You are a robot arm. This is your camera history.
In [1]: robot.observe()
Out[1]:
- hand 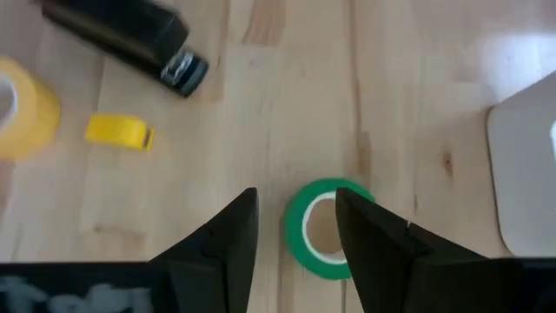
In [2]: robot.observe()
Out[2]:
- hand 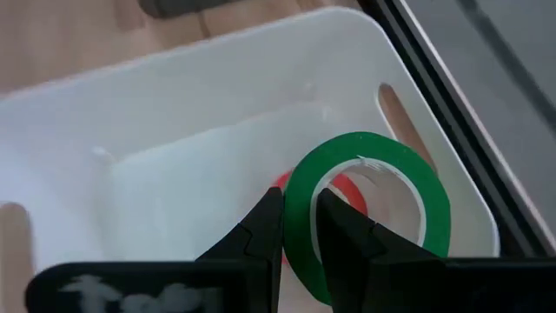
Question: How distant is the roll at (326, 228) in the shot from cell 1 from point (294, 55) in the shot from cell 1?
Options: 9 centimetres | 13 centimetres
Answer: 13 centimetres

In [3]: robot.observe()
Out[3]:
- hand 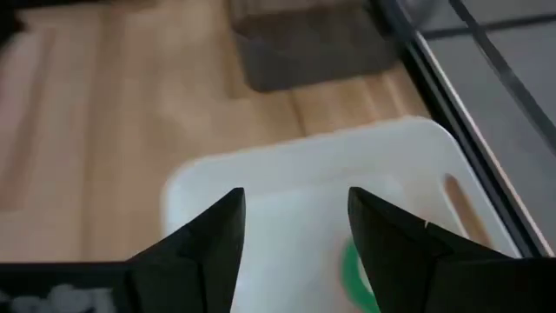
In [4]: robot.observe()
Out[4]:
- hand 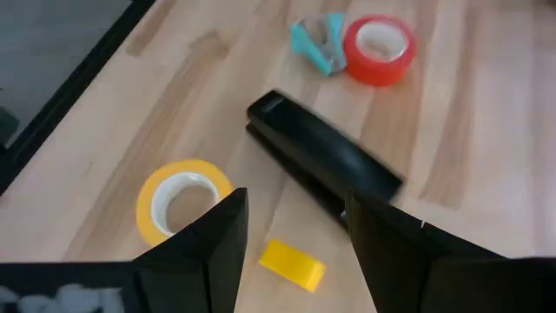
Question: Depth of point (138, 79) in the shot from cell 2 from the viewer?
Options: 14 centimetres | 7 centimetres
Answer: 14 centimetres

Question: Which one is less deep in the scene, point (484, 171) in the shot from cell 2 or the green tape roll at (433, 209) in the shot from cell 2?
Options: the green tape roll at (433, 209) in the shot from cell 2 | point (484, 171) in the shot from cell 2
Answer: the green tape roll at (433, 209) in the shot from cell 2

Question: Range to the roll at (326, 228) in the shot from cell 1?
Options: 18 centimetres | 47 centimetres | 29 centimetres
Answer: 18 centimetres

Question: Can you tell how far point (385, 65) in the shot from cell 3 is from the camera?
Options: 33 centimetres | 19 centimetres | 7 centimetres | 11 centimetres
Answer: 33 centimetres

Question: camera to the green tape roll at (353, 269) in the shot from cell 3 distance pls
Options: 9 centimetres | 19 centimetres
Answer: 19 centimetres

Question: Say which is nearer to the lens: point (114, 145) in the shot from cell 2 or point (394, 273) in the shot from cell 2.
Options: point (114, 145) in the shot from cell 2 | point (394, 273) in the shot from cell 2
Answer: point (394, 273) in the shot from cell 2

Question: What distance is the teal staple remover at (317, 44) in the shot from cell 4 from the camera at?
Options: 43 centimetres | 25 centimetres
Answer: 25 centimetres

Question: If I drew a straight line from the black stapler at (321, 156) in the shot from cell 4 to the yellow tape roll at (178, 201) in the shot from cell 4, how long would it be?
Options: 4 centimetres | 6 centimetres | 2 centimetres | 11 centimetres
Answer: 11 centimetres

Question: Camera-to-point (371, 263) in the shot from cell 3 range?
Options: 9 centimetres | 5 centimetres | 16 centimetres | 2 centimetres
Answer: 9 centimetres

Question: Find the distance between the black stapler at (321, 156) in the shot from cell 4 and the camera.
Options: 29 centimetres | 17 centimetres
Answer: 17 centimetres

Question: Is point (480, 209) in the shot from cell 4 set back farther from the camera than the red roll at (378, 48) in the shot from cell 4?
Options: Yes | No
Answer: No

